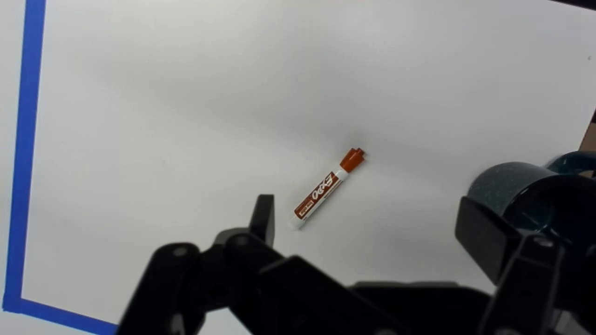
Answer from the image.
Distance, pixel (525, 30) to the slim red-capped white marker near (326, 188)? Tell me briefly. About 26.1 centimetres apart.
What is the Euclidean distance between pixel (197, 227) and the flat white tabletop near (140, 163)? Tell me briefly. 10.4 centimetres or so.
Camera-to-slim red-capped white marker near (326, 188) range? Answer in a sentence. It's 38.3 centimetres away.
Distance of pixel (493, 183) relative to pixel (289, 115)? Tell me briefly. ~22.2 centimetres
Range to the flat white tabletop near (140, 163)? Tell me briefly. Somewhere near 41.4 centimetres.
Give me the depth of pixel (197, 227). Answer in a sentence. I'd estimate 42.3 centimetres.
